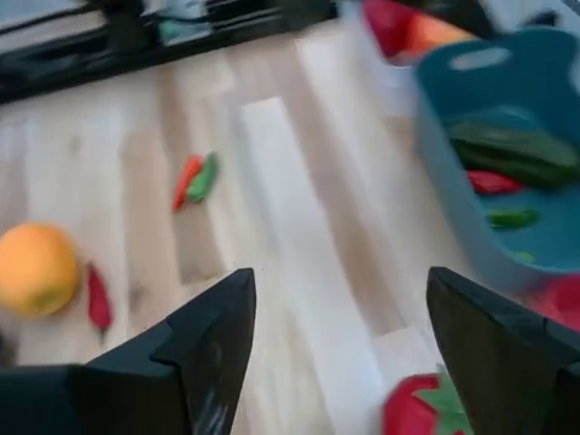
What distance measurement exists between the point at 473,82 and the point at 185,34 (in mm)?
322

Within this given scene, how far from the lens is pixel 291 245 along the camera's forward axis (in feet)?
1.084

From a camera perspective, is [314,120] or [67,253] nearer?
[67,253]

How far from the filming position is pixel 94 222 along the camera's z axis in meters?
0.368

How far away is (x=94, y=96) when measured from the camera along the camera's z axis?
45.9 cm

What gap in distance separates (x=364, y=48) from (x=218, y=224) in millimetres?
229

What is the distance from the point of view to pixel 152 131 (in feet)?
1.376

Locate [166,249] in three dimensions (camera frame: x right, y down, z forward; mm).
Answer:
(-106, 28, 344)

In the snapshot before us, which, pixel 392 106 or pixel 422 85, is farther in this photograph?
pixel 392 106

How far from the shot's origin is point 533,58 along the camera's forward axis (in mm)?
329

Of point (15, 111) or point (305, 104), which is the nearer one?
point (305, 104)

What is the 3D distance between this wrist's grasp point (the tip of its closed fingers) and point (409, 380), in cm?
14.7

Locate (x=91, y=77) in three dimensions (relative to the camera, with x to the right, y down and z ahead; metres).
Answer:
(-0.231, -0.163, 0.467)

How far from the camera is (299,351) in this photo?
0.940 feet

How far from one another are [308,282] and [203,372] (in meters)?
0.248

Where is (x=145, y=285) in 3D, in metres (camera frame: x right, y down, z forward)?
(-0.119, 0.056, 0.329)

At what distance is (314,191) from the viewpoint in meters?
0.355

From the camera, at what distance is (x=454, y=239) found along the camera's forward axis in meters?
0.313

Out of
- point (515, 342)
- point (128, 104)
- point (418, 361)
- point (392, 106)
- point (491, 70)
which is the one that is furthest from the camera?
point (128, 104)

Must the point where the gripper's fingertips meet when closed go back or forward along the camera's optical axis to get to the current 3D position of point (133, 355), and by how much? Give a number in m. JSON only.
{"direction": "back", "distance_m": 0.046}

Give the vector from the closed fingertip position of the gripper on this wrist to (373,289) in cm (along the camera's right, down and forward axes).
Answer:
(5.0, 3.7, 19.4)

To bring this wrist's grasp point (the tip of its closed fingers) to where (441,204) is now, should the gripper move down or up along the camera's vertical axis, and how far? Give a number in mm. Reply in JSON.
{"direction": "up", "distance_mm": 30}

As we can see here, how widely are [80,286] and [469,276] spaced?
12.45 inches

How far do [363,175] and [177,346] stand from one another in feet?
1.018

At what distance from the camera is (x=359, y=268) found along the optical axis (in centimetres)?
31.2

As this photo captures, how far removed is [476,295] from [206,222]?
29.2cm

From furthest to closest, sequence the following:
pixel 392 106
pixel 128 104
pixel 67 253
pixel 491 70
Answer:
pixel 128 104, pixel 392 106, pixel 491 70, pixel 67 253
